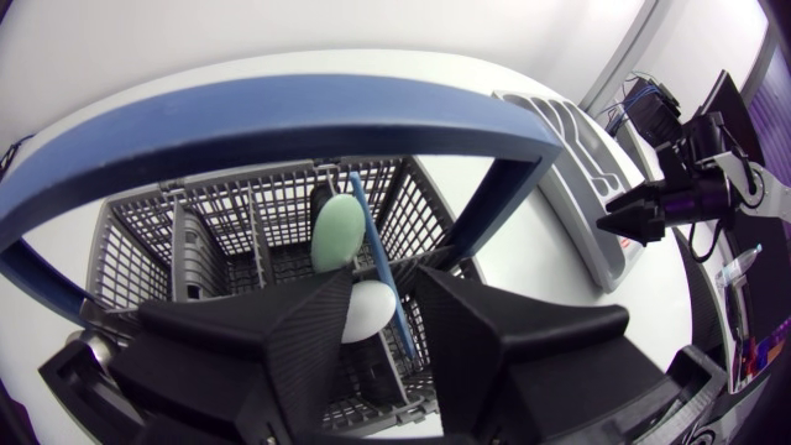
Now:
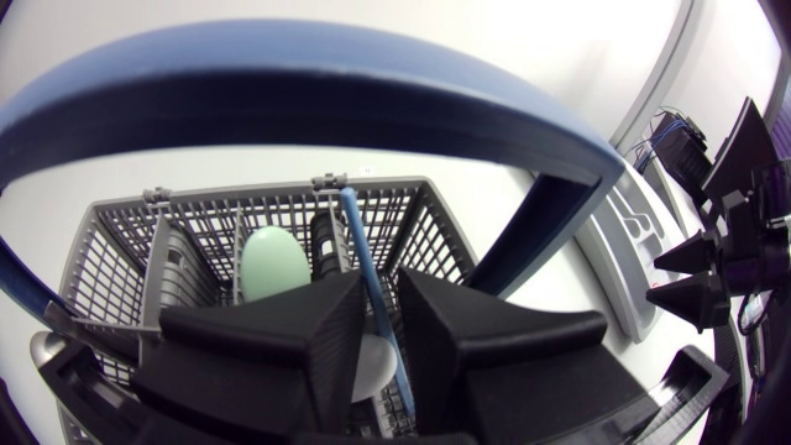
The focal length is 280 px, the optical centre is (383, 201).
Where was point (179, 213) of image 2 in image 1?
[194, 197]
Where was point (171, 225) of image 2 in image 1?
[185, 209]
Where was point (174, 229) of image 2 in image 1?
[188, 212]
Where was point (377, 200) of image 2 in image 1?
[367, 171]
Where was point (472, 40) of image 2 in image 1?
[442, 9]
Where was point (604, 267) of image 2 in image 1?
[573, 222]
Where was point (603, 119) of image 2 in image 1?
[574, 81]
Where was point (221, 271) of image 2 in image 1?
[229, 246]
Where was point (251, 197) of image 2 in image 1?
[260, 176]
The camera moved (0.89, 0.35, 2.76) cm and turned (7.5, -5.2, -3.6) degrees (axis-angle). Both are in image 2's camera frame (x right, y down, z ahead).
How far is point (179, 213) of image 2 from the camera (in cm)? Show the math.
In image 1: (194, 197)
Lens distortion: too large to triangulate
Estimated depth ≈ 12.1 cm
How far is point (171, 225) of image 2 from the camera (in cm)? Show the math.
In image 1: (185, 209)
Lens distortion: too large to triangulate
Estimated depth ≈ 12.4 cm
